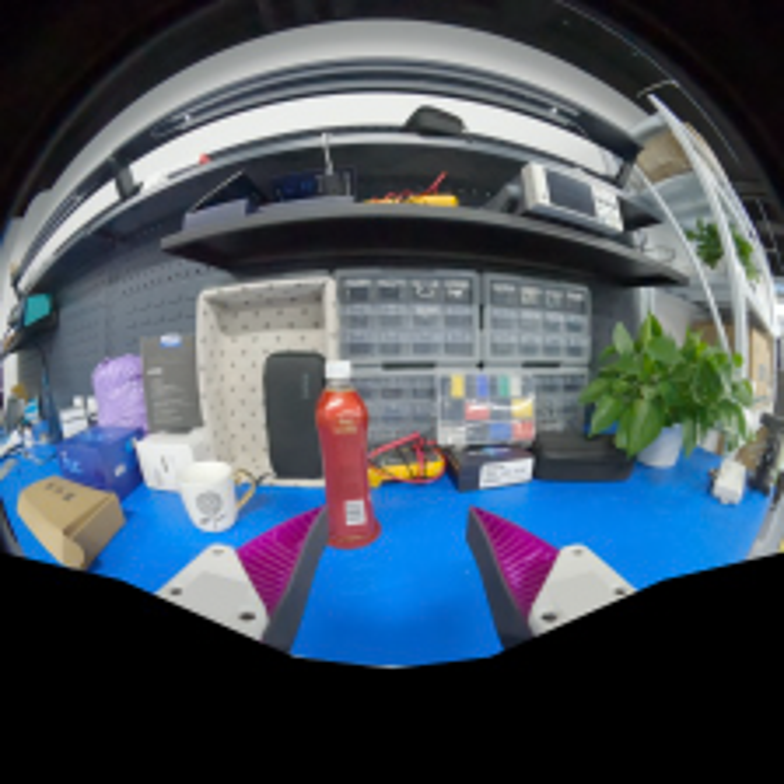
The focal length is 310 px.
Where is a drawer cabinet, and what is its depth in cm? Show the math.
Pixel: (474, 344)
Edges: (407, 274), (407, 362)
Size in the image = 362 − 274 = 88 px
True size ≈ 17.1 cm
Distance = focal length × true size / size in the image = 310 × 17.1 / 88 = 60.2 cm
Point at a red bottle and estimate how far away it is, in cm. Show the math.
Pixel: (344, 467)
Edges: (324, 457), (365, 452)
Size in the image = √((365 − 324)² + (457 − 452)²) = 41 px
True size ≈ 4.8 cm
Distance = focal length × true size / size in the image = 310 × 4.8 / 41 = 36.3 cm
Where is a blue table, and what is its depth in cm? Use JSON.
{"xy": [404, 579], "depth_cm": 28.8}
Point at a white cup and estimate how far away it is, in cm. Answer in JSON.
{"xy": [211, 498], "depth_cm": 32.9}
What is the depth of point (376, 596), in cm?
26.0
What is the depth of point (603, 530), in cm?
31.8
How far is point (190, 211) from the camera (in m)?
0.422
